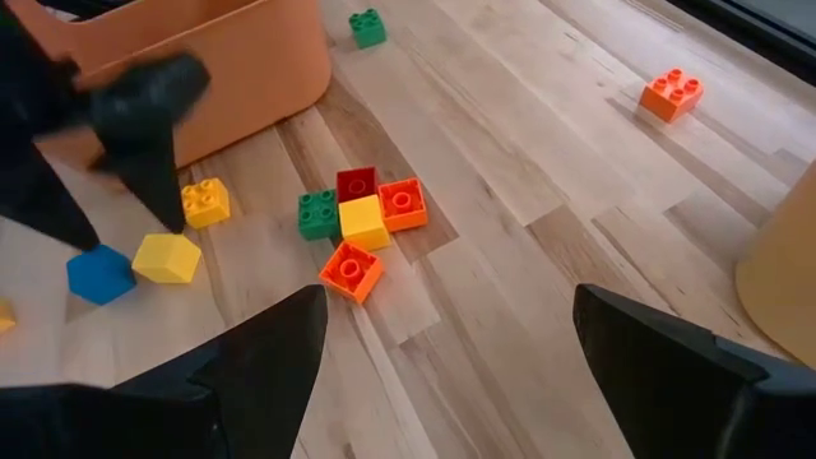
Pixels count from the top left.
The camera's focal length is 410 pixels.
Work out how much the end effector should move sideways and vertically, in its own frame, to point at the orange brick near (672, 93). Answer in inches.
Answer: right 7.6 inches, up 1.7 inches
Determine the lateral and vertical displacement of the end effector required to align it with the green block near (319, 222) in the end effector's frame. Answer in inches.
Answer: left 3.3 inches, down 2.0 inches
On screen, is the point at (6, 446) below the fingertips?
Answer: yes
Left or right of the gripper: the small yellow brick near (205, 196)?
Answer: left
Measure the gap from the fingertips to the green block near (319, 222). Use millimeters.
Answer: ~224 millimeters
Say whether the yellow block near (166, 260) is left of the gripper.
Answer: yes
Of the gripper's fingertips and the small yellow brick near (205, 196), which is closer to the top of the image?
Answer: the small yellow brick near (205, 196)
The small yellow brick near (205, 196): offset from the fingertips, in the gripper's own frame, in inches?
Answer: left 7.2 inches, down 1.5 inches, forward 9.0 inches
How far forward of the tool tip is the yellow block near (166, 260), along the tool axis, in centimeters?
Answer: ~17.8 centimeters
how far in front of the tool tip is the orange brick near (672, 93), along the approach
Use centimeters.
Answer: ~24.9 centimeters
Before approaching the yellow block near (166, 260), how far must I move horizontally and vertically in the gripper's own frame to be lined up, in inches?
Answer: left 7.7 inches, down 2.8 inches
